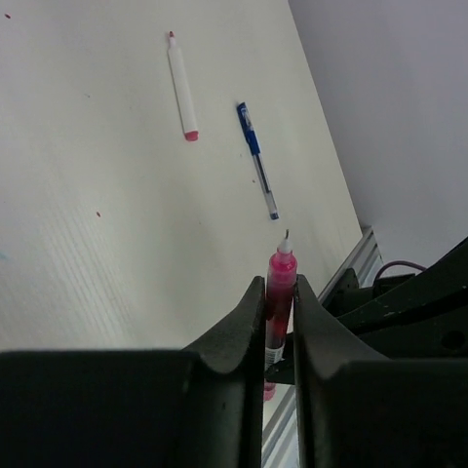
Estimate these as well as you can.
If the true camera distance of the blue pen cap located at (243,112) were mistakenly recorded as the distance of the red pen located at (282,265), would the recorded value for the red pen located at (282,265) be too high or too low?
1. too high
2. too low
1.
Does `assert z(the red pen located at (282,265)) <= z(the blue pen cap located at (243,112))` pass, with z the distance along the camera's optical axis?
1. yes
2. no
1.
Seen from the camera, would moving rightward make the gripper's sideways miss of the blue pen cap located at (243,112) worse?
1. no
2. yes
2.
